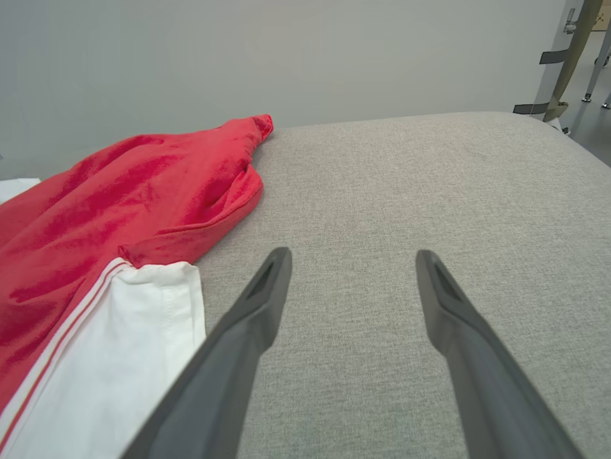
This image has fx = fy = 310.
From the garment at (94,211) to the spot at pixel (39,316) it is 109 mm.
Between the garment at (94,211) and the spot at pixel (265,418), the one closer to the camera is the spot at pixel (265,418).
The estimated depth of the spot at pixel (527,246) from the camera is 216 mm.
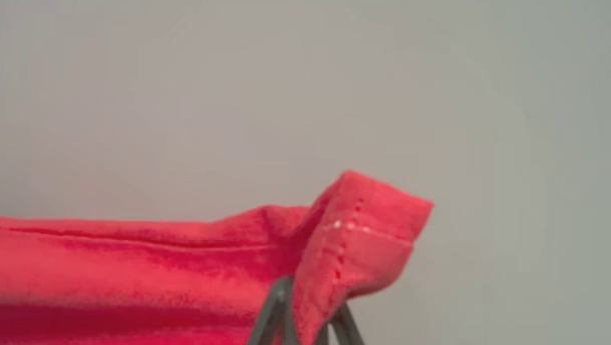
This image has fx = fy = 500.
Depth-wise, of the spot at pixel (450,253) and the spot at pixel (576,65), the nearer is the spot at pixel (576,65).
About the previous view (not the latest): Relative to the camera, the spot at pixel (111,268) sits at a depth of 222 mm.
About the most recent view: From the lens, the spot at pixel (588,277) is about 269 mm away.
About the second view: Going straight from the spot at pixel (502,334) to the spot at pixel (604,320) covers 56 mm.
